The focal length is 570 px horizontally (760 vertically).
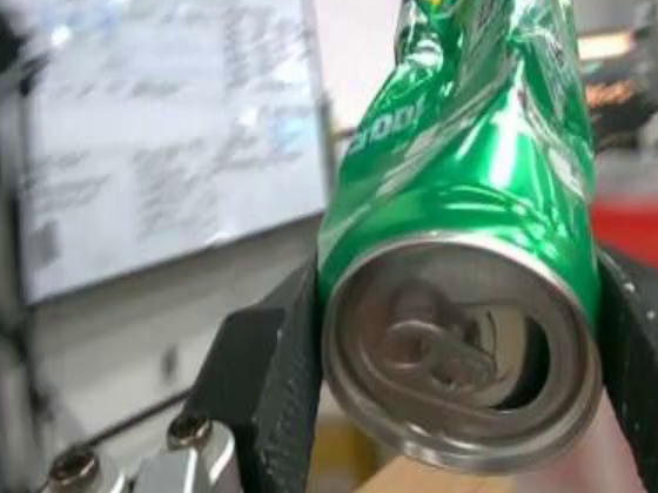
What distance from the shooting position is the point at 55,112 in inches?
85.54

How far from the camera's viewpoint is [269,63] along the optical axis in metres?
2.809

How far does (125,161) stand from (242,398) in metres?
2.400

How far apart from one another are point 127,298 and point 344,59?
154.7cm

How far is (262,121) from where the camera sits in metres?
2.792

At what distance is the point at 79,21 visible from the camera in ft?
7.297

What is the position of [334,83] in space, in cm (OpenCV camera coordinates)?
(3.8, -68.8, 325.3)

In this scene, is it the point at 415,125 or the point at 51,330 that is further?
the point at 51,330

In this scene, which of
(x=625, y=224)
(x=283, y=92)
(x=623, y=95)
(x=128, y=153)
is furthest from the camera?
(x=283, y=92)

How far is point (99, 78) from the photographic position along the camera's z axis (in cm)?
227.4

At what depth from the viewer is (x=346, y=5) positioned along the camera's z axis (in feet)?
10.839

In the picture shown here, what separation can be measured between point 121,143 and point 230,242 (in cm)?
58.1

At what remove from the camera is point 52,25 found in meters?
2.160

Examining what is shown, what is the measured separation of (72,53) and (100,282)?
25.17 inches

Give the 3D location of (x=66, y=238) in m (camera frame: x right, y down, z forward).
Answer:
(-0.940, -0.020, 2.204)

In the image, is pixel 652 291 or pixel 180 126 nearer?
pixel 652 291

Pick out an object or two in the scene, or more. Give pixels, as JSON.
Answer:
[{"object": "crushed green can", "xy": [475, 168]}]

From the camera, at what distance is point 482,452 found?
0.370 ft
